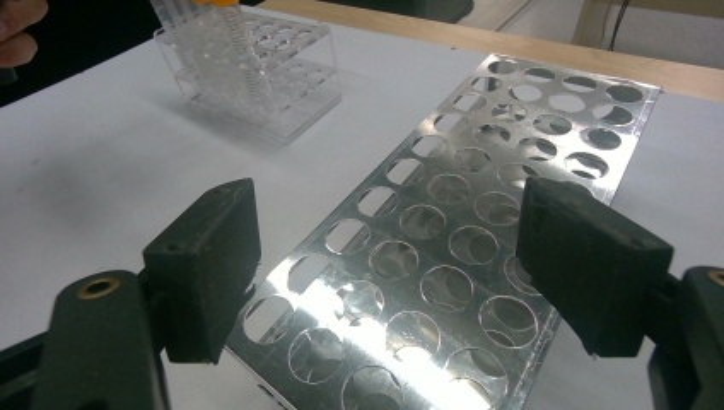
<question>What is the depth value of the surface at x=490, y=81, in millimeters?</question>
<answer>233</answer>
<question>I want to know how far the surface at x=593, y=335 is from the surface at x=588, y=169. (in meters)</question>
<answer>0.116</answer>
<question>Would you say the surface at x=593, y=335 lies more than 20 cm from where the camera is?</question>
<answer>No.</answer>
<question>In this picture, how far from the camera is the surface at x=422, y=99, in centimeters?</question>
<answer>35.5</answer>
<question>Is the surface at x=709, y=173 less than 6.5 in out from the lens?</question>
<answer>No.</answer>
